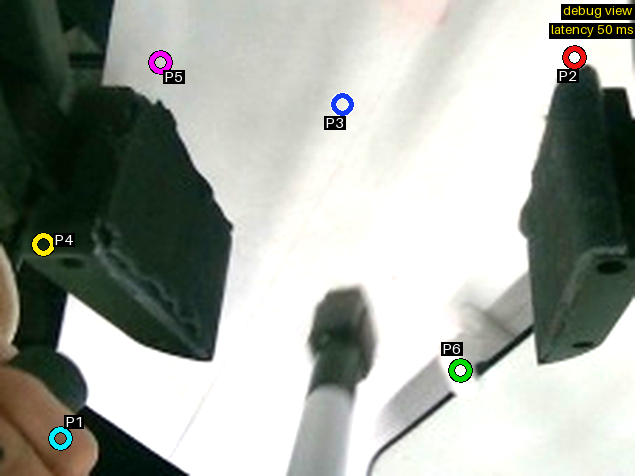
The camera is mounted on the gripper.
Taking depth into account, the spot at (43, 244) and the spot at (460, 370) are 170 millimeters apart.
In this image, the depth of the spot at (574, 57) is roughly 174 millimeters.
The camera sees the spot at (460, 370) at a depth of 222 millimeters.
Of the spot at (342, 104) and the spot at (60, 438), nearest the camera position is the spot at (60, 438).
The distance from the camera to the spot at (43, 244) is 85 millimeters.
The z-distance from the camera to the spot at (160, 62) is 261 millimeters.
